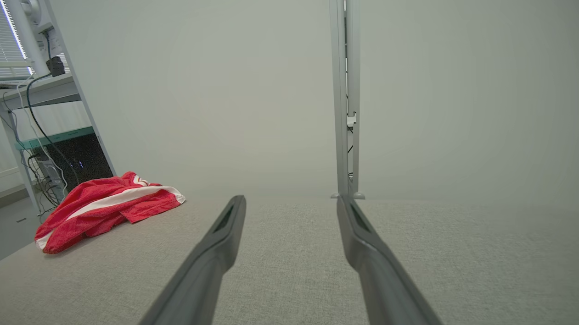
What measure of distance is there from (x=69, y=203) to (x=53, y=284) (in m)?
0.16

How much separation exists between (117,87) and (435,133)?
1038 mm

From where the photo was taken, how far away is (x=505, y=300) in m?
0.21

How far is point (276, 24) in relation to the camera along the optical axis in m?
0.60

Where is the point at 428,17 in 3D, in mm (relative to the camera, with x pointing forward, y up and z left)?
(515, 337, -323)

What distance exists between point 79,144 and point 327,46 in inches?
59.97

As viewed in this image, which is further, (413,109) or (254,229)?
(413,109)

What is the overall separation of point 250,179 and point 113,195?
16.35 inches

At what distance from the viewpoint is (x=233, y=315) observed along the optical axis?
0.23 meters

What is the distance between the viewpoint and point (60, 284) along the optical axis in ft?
0.97

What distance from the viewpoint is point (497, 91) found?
52.4 cm

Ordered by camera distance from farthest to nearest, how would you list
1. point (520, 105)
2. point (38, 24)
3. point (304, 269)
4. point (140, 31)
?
point (38, 24) > point (140, 31) > point (520, 105) > point (304, 269)

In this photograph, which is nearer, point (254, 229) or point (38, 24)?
point (254, 229)

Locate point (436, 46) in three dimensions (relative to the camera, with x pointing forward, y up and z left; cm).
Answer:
(53.1, 27.7, -35.0)

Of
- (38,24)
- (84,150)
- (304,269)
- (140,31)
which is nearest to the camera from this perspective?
(304,269)

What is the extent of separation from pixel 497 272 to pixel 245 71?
68.0 cm

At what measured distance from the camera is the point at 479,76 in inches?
20.69

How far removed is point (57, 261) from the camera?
1.143ft

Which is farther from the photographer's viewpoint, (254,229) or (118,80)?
(118,80)

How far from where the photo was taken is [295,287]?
253mm

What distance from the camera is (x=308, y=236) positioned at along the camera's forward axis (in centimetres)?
33.8

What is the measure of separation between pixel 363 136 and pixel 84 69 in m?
1.01

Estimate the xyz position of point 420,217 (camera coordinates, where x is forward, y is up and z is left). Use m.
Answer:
(0.369, -0.090, -0.214)
